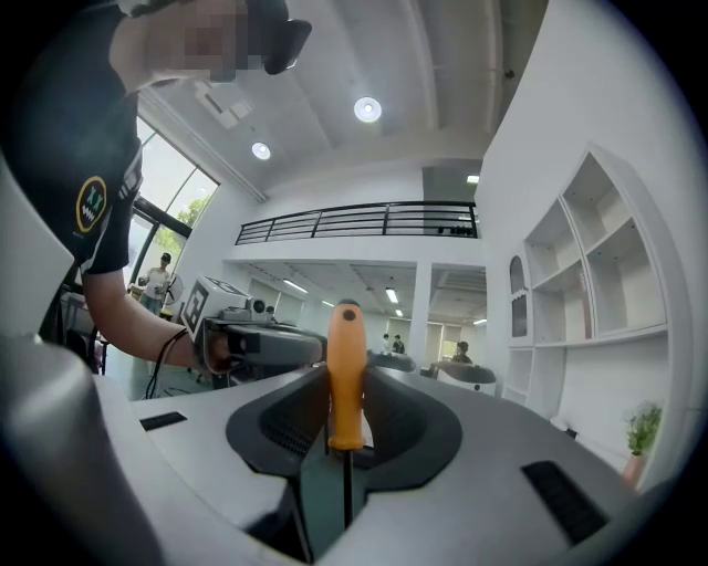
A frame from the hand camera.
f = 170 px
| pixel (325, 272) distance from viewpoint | 4.11 metres. |
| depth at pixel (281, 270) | 4.68 metres. |
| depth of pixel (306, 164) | 4.12 metres. |
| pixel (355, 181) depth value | 3.56 metres. |
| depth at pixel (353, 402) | 0.10 metres. |
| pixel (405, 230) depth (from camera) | 2.71 metres. |
